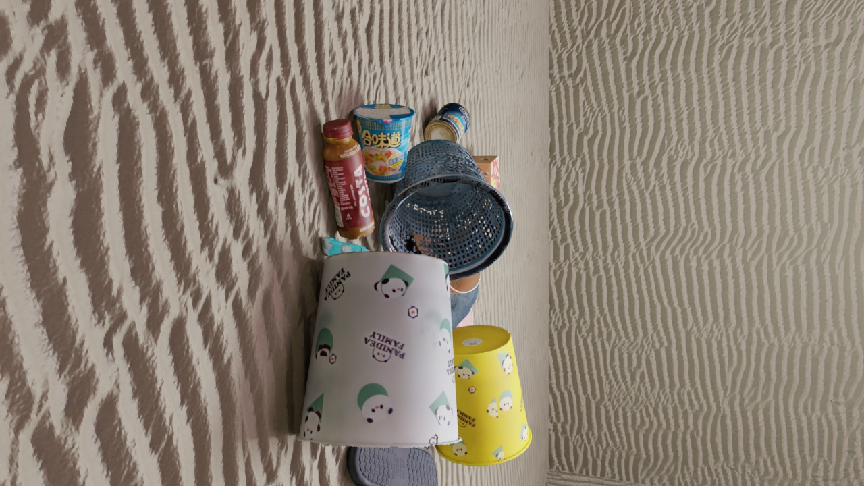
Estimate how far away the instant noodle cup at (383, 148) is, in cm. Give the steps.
Opposite edges: (385, 103), (385, 183)
Physical size ≈ 12.9 cm
Size in pixels = 183 - 103 = 80 px
Focal length ≈ 620 px
Distance = focal length × physical size / size in pixels = 620 × 12.9 / 80 = 100.0 cm
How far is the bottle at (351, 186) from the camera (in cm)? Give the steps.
Opposite edges: (336, 119), (357, 238)
Physical size ≈ 17.9 cm
Size in pixels = √((357 - 336)² + (238 - 119)²) = 121 px
Distance = focal length × physical size / size in pixels = 620 × 17.9 / 121 = 91.7 cm
